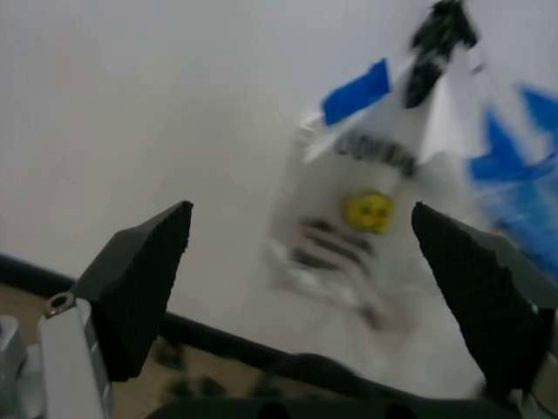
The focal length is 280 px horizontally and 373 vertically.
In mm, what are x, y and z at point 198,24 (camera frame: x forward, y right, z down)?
(390, -110, -197)

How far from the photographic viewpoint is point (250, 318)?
59.3 centimetres

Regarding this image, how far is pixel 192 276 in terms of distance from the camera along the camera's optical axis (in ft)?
1.79

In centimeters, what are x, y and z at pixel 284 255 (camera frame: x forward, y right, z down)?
(53.0, 1.4, 5.8)

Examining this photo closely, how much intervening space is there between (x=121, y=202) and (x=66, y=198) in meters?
0.09

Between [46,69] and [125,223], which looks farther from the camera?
[125,223]

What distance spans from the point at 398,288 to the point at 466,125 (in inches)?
9.07

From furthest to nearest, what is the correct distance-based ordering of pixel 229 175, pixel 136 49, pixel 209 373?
1. pixel 209 373
2. pixel 229 175
3. pixel 136 49

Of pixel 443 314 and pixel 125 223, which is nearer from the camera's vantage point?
pixel 125 223

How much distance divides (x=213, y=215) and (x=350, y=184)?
23.9cm

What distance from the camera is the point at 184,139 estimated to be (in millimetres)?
448

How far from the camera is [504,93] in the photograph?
446 mm

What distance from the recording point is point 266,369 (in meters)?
0.64

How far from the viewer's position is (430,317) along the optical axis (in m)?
0.62

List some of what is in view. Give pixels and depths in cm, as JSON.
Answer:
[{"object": "shopping bag", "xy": [366, 214], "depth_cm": 49.5}]

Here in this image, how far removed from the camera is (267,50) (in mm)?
406

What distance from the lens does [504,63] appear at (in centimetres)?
42.9

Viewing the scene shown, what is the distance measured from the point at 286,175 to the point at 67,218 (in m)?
0.38
